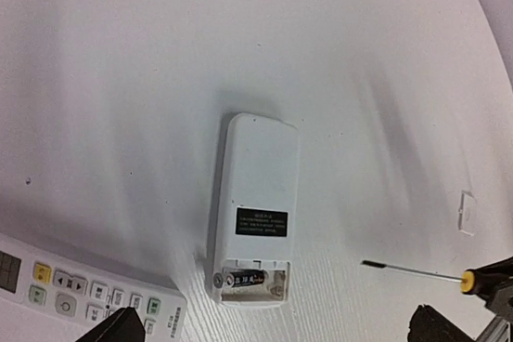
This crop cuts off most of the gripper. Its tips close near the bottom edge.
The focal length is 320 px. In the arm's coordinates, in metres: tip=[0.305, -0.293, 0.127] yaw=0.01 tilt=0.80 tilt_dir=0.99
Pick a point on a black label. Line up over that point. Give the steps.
Black label: at (253, 222)
Spot straight below the gripper: (185, 279)
Error right in the image ~ 0.040 m
Error up in the image ~ 0.040 m
Image right, in the arm's axes = (cos(yaw), sin(yaw)) = (cos(0.01), sin(0.01)) = (1.000, 0.010)
Image up, in the arm's axes = (-sin(yaw), cos(yaw)) = (-0.010, 1.000)
Move = error right * image right + error up * image up = 0.040 * (1.000, 0.010) + 0.040 * (-0.010, 1.000) = (0.040, 0.040) m
New position = tip + move = (0.305, -0.293) + (0.040, 0.040) = (0.345, -0.253) m
Length of the move = sqrt(0.040**2 + 0.040**2) = 0.057 m
Lined up before the move (within 0.02 m)? 0.057 >= 0.02, so no
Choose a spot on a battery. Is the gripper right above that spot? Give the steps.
Battery: at (243, 278)
Spot straight below the gripper: (185, 279)
Error right in the image ~ 0.033 m
Error up in the image ~ 0.003 m
Image right, in the arm's axes = (cos(yaw), sin(yaw)) = (cos(0.01), sin(0.01)) = (1.000, 0.010)
Image up, in the arm's axes = (-sin(yaw), cos(yaw)) = (-0.010, 1.000)
Move = error right * image right + error up * image up = 0.033 * (1.000, 0.010) + 0.003 * (-0.010, 1.000) = (0.033, 0.003) m
New position = tip + move = (0.305, -0.293) + (0.033, 0.003) = (0.338, -0.290) m
Length of the move = sqrt(0.033**2 + 0.003**2) = 0.033 m
Lined up (within 0.02 m)? 0.033 >= 0.02, so no
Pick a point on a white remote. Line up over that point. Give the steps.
White remote: at (59, 287)
Spot straight below the gripper: (185, 279)
Error right in the image ~ -0.081 m
Error up in the image ~ -0.004 m
Image right, in the arm's axes = (cos(yaw), sin(yaw)) = (cos(0.01), sin(0.01)) = (1.000, 0.010)
Image up, in the arm's axes = (-sin(yaw), cos(yaw)) = (-0.010, 1.000)
Move = error right * image right + error up * image up = -0.081 * (1.000, 0.010) + (-0.004) * (-0.010, 1.000) = (-0.081, -0.005) m
New position = tip + move = (0.305, -0.293) + (-0.081, -0.005) = (0.224, -0.298) m
Length of the move = sqrt((-0.081)**2 + (-0.005)**2) = 0.081 m
Lined up before the move (within 0.02 m)? 0.081 >= 0.02, so no
